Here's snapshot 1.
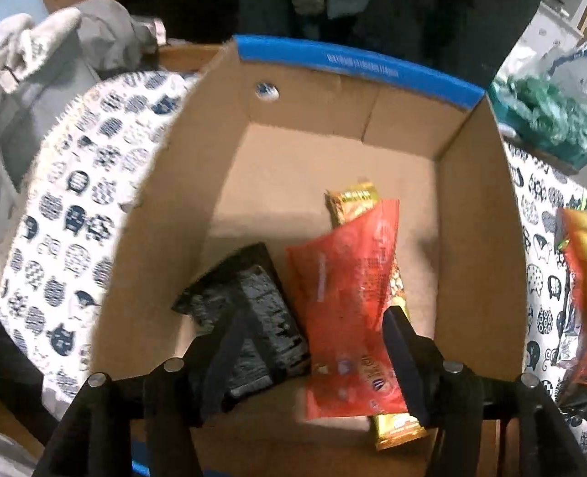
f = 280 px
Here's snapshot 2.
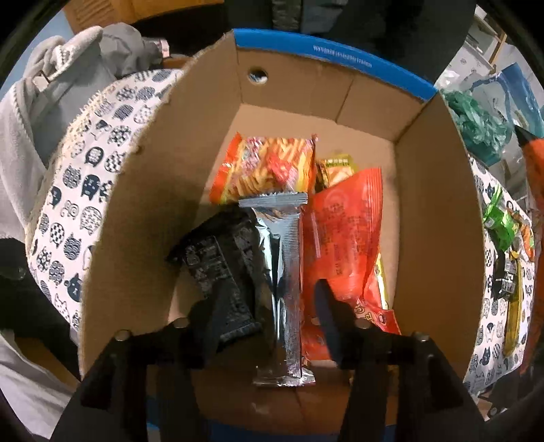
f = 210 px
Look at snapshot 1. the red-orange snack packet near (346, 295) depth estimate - 18.0 cm
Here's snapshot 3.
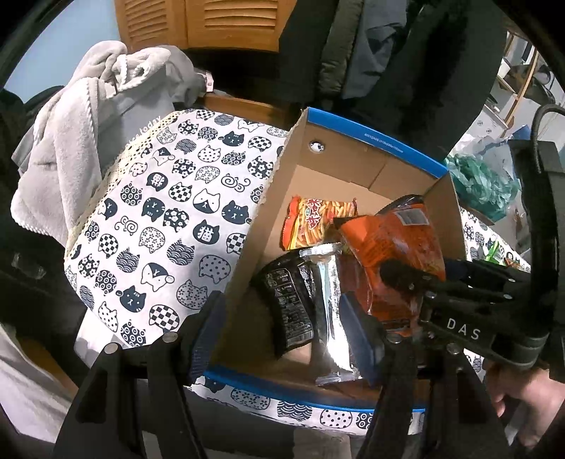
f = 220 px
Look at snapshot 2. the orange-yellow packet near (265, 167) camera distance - 15.6 cm
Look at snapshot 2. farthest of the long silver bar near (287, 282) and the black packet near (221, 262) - the black packet
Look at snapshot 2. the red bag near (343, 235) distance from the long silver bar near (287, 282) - 5.4 cm
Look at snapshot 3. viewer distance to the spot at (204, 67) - 62.8 cm
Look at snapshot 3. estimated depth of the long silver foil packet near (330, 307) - 20.9 cm
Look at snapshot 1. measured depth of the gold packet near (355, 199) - 23.1 cm
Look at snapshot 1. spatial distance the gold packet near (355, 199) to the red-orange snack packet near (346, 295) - 8.9 cm
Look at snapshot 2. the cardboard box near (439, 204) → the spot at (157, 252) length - 24.0 cm
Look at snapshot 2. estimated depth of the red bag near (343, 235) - 14.3 cm
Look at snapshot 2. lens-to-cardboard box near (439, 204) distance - 14.4 cm
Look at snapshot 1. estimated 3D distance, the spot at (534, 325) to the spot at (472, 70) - 36.5 cm
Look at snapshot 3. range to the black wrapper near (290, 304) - 21.7 cm
